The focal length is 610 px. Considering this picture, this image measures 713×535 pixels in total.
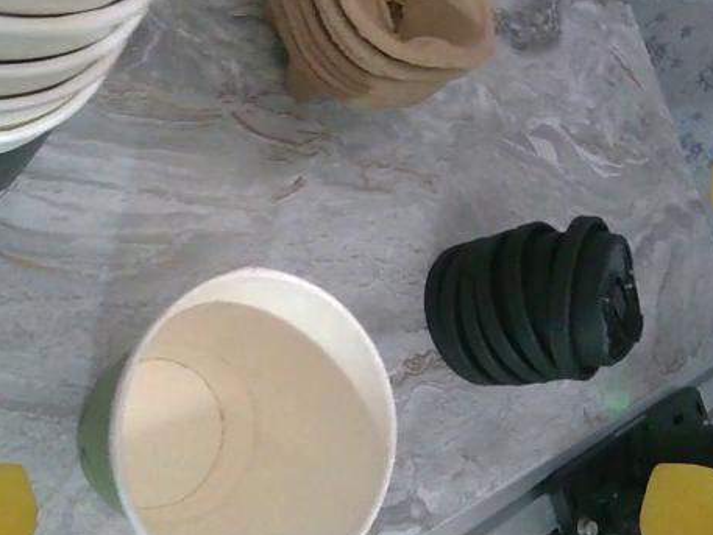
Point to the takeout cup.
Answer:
[251, 432]

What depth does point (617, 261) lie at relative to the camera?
0.324m

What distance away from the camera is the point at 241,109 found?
0.322 meters

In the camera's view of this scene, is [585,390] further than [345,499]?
Yes

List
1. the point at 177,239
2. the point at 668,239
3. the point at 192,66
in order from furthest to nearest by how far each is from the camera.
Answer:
the point at 668,239 → the point at 192,66 → the point at 177,239

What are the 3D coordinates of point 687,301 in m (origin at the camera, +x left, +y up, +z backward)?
(-0.291, -0.030, -0.549)

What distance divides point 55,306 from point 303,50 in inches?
6.34

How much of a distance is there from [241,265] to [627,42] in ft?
1.621

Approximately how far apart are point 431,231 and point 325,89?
12.1 centimetres

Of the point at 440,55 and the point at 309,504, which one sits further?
the point at 440,55

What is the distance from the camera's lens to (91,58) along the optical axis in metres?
0.133

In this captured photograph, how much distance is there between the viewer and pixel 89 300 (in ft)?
0.832

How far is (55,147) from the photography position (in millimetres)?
260

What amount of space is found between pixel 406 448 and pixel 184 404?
127mm

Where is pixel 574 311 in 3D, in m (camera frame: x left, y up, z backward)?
(-0.108, -0.022, -0.308)

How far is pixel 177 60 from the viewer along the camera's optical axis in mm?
307

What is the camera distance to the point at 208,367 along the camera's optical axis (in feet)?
0.871

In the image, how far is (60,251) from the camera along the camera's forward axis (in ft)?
0.825
